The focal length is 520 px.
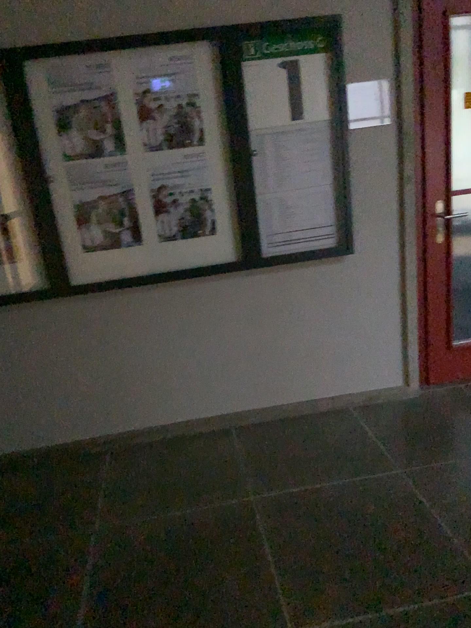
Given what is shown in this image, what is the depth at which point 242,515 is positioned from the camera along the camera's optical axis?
2166 millimetres

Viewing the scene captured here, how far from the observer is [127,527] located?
85.0 inches

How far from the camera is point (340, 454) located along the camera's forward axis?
2500 mm

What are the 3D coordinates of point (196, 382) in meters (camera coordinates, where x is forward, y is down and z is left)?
(2.84, 0.41, 0.21)

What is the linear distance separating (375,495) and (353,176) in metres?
1.54

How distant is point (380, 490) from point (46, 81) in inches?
91.5

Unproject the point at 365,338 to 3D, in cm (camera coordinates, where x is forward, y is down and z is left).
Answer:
(292, 18, -73)

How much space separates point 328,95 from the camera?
8.34ft

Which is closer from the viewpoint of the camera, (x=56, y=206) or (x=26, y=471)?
(x=56, y=206)

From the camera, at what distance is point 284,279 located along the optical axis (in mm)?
2768

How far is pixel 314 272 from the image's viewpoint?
2775 mm

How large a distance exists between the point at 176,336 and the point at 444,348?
158 cm

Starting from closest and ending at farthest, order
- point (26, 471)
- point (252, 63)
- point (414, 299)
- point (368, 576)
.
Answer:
point (368, 576), point (252, 63), point (26, 471), point (414, 299)

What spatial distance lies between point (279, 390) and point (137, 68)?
179 centimetres

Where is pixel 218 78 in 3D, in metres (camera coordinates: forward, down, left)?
(2.43, -1.07, 0.07)

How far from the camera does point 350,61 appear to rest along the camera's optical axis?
2.51 m

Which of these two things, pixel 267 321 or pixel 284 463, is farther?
pixel 267 321

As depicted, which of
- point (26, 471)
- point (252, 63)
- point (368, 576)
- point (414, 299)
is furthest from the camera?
point (414, 299)

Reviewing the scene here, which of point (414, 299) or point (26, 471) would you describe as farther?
point (414, 299)

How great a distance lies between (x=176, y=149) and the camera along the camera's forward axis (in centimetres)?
251

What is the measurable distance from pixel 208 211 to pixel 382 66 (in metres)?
1.10

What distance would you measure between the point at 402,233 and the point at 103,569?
7.07 feet

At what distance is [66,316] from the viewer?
265 cm
